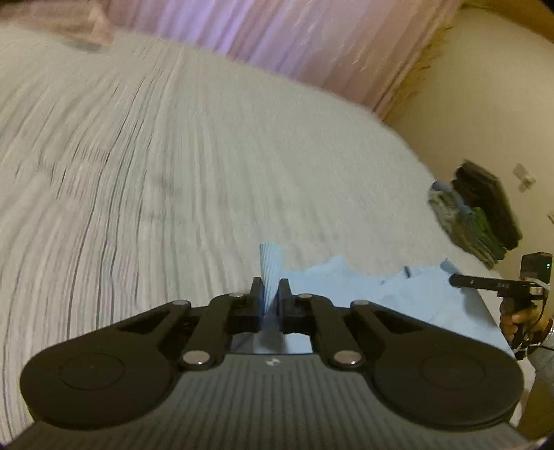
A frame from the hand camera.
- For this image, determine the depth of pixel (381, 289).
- Estimated at 26.8 centimeters.
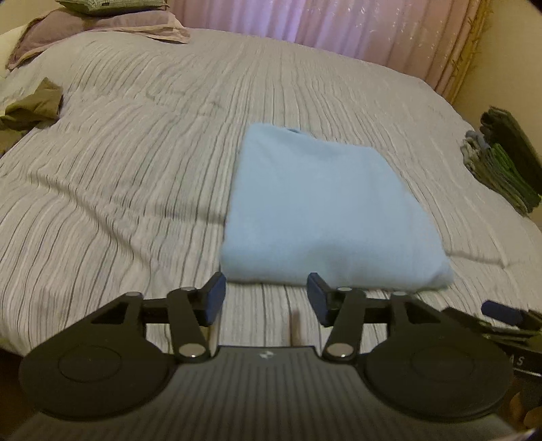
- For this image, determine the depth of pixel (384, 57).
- Estimated at 146.8 centimeters.
